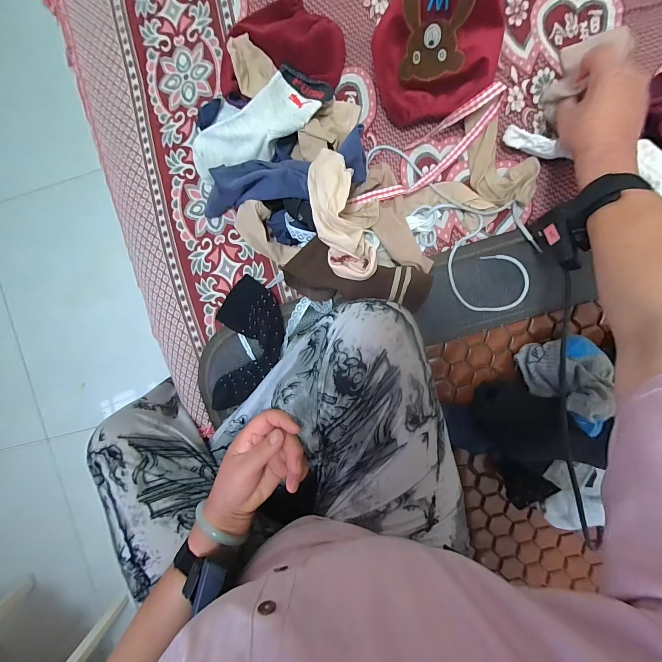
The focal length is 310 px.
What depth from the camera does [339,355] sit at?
1.080 feet

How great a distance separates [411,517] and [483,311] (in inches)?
10.46

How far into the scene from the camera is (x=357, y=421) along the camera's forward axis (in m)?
0.327

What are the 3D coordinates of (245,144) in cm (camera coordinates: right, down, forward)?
(-11.2, -24.1, 39.8)

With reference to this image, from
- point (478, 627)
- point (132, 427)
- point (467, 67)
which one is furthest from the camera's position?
point (132, 427)

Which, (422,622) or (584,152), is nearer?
(422,622)

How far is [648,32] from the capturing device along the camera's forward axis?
0.387m

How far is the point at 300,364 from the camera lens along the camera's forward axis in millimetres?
357

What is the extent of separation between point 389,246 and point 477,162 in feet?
0.538

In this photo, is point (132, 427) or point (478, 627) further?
point (132, 427)

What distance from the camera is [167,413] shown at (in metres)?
0.483

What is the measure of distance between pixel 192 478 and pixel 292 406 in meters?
0.184

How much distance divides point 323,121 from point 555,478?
52.6 centimetres

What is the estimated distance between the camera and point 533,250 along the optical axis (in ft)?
1.282

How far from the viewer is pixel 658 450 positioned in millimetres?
170

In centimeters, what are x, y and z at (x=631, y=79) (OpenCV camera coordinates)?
(29.9, -25.0, 30.5)

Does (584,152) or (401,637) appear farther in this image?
(584,152)

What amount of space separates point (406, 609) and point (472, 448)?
265mm

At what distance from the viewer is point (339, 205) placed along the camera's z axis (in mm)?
331

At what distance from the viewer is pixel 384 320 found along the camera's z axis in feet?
1.044

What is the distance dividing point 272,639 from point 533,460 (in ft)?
1.137

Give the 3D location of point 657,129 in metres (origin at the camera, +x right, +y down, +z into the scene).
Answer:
(0.385, -0.237, 0.361)

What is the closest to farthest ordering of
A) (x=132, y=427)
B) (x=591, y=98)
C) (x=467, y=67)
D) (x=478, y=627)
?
1. (x=478, y=627)
2. (x=591, y=98)
3. (x=467, y=67)
4. (x=132, y=427)
